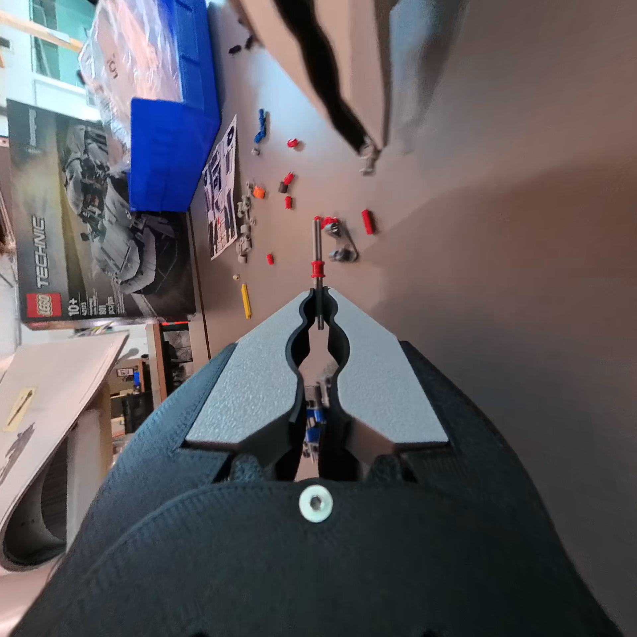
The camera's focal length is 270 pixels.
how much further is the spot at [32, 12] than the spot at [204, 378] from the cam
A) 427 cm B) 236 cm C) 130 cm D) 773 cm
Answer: A
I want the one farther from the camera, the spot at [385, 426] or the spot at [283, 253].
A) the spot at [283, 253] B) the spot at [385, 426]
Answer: A
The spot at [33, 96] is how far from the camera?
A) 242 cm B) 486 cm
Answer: B
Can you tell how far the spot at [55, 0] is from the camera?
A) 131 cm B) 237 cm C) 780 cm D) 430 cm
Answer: D
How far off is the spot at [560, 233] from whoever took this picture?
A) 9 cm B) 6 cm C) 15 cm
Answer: A
